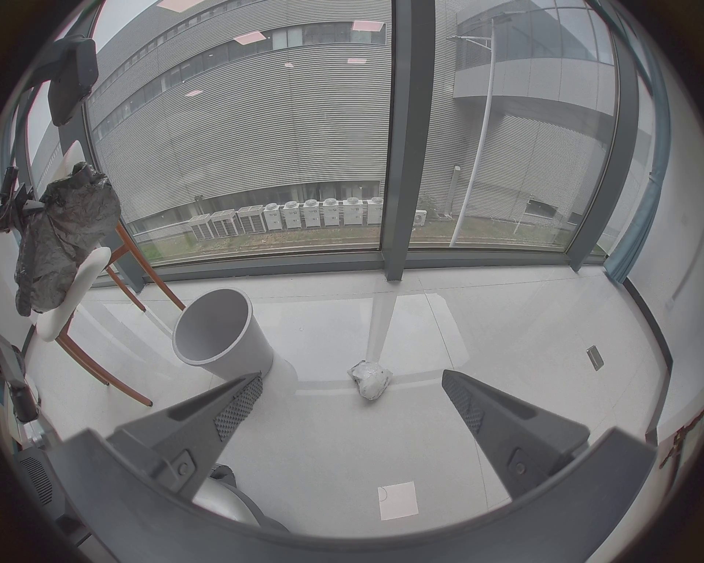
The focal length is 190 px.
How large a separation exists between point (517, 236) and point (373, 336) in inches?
40.82

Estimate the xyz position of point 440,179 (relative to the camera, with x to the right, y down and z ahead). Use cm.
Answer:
(36.7, -41.8, 67.7)

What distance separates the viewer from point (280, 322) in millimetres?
681

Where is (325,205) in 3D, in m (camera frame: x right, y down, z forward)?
(-0.104, -0.316, 0.754)

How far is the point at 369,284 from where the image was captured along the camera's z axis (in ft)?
2.663

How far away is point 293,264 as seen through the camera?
2.753 ft

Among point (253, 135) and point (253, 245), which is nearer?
point (253, 135)

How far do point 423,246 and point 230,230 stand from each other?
3.097ft

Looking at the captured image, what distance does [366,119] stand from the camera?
521mm

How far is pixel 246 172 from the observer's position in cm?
61.9

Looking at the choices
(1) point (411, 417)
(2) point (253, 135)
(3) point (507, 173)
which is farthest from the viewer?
(3) point (507, 173)

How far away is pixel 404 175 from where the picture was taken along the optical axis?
20.20 inches

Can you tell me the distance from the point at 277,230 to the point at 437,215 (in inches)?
28.88

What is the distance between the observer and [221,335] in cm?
51.6

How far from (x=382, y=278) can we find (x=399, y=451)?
2.108 feet

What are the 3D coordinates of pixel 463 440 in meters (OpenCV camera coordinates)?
(0.308, 0.434, 0.377)

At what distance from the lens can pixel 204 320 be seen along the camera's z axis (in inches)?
18.28

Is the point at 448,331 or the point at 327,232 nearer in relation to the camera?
the point at 448,331

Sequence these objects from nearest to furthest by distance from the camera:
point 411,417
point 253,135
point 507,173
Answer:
point 411,417 → point 253,135 → point 507,173

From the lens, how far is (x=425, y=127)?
411 mm

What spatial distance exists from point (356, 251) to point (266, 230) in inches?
17.08

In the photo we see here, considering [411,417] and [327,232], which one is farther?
[327,232]

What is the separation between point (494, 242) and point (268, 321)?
3.953ft
